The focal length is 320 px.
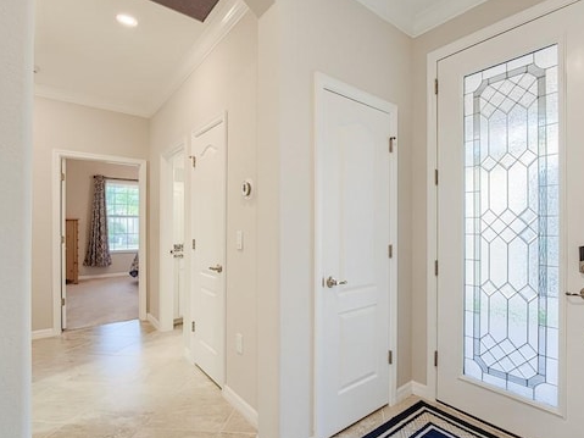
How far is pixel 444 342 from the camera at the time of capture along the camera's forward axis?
2143 millimetres

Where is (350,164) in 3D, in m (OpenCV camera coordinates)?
(0.39, -0.35, 2.02)

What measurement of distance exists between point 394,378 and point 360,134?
5.70ft

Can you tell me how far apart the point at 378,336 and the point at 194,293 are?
5.89ft

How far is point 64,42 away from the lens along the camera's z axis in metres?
3.07

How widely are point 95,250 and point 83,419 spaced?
6.83 metres

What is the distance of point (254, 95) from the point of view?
2.21 metres

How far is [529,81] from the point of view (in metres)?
1.75

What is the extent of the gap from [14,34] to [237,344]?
204 centimetres

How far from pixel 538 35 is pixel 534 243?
1195mm

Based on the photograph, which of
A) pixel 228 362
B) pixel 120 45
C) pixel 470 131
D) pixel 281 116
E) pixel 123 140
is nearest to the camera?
pixel 281 116

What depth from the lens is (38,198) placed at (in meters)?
4.13

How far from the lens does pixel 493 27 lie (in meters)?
1.91

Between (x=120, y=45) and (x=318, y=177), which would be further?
(x=120, y=45)

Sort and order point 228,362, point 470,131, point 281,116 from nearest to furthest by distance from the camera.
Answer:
point 281,116 < point 470,131 < point 228,362

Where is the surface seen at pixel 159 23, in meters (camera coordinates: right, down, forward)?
(-1.03, -1.55, 2.72)

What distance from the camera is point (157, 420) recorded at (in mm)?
2250

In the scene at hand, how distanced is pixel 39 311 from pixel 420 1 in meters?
5.00

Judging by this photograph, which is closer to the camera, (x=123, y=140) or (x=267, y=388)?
(x=267, y=388)

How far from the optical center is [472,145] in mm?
2024

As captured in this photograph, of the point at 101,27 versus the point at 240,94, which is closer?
the point at 240,94

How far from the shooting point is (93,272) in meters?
8.32

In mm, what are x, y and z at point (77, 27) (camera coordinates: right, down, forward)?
(-1698, -1538, 2837)
